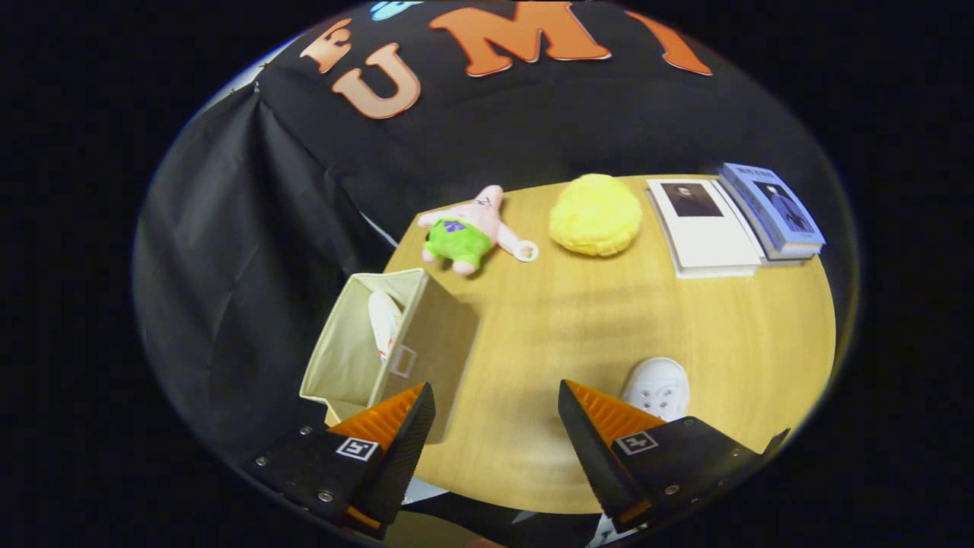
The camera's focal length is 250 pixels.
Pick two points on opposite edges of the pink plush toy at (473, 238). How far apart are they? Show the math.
True size ≈ 19.6 cm
Edge pixels: (424, 260), (505, 225)
Size in the image = √((505 - 424)² + (260 - 225)²) = 88 px
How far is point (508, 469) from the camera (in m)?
0.272
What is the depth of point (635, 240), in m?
0.413
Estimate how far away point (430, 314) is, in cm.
34.0
